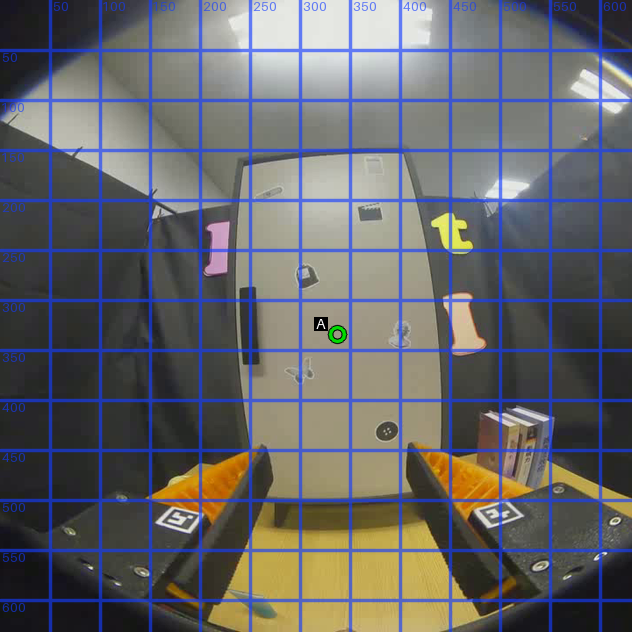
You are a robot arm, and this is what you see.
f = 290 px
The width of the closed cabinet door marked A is 13.0 inches.
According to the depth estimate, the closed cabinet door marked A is 18.3 inches from the camera.
